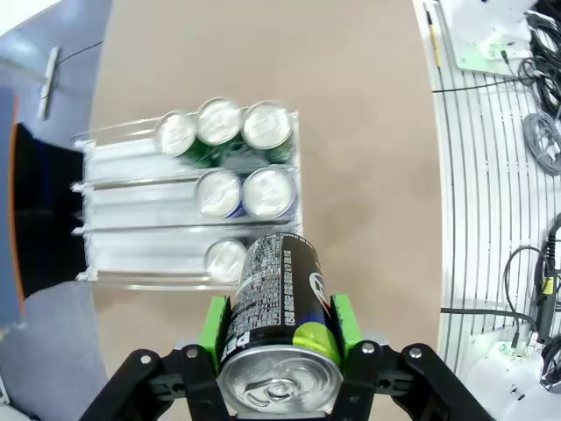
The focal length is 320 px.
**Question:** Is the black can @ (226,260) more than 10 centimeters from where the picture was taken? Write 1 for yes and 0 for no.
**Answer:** 1

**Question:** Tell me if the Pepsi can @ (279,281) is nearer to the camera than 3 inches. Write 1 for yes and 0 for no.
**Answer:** 0

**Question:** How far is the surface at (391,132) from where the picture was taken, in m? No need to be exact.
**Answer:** 0.45 meters

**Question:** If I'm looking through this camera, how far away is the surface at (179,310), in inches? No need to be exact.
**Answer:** 19 inches

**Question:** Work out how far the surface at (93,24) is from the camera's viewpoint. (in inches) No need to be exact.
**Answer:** 58 inches

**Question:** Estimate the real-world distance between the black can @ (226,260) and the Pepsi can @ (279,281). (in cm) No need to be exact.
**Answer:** 21 centimeters

